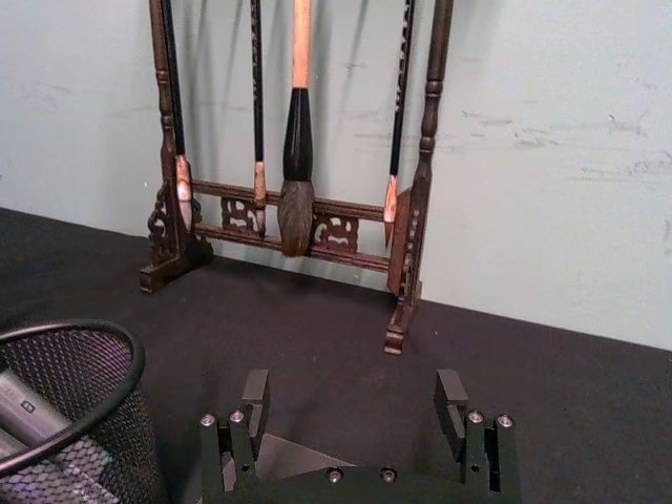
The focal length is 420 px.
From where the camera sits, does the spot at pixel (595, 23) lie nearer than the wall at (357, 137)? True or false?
true
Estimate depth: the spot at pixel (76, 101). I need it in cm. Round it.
52 cm
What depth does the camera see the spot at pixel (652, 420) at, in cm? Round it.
27 cm
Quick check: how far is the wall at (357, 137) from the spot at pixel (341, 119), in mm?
23 mm
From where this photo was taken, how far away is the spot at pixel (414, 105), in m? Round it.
0.36 m
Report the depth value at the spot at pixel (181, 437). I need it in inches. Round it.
10 in
